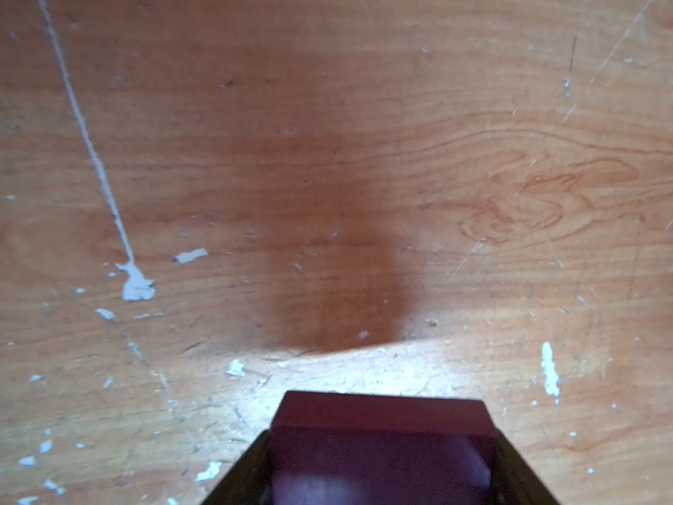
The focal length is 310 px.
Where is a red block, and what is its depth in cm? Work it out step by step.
Pixel: (370, 457)
Edge pixels: (271, 451), (491, 462)
Size in pixels = √((491 - 271)² + (462 - 451)²) = 220 px
Physical size ≈ 5.7 cm
Distance from the camera = focal length · physical size / size in pixels = 310 · 5.7 / 220 = 8.0 cm
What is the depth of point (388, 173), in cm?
11.4
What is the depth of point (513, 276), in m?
0.132
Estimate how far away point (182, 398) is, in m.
0.118
